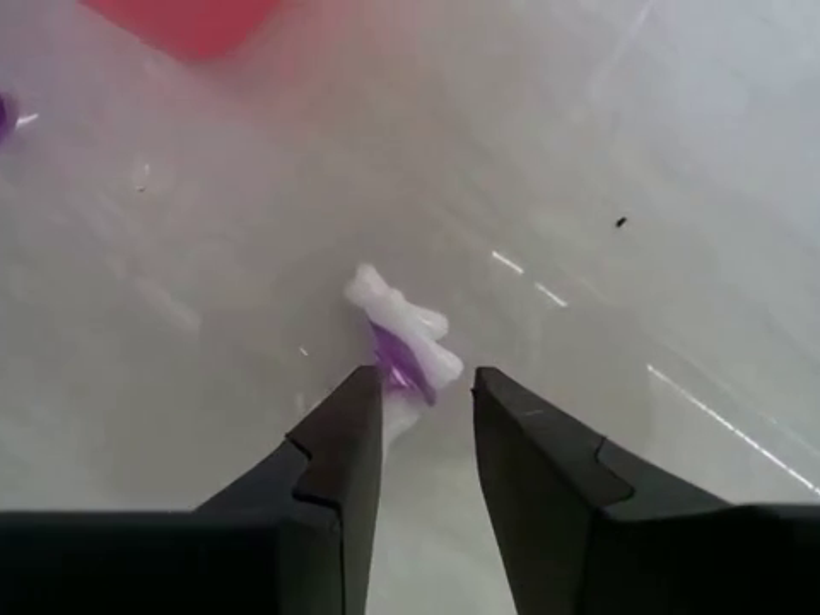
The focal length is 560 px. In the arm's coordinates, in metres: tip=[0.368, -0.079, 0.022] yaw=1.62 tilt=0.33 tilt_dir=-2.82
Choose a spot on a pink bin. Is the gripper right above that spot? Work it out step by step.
Pink bin: pixel (193, 28)
Spot straight below the gripper: (440, 379)
Offset right in the image ≈ -0.058 m
Offset up in the image ≈ 0.082 m
Image right, in the arm's axes = (cos(yaw), sin(yaw)) = (cos(1.62), sin(1.62)) = (-0.049, 0.999)
Image up, in the arm's axes = (-sin(yaw), cos(yaw)) = (-0.999, -0.049)
Move = offset right · image right + offset up · image up = -0.058 · (-0.049, 0.999) + 0.082 · (-0.999, -0.049) = (-0.079, -0.062) m
Target = tip + move = (0.368, -0.079) + (-0.079, -0.062) = (0.289, -0.141) m
Distance to move = √((-0.079)² + (-0.062)²) = 0.100 m
Lined up (within 0.02 m)? 0.100 ≥ 0.02, so no
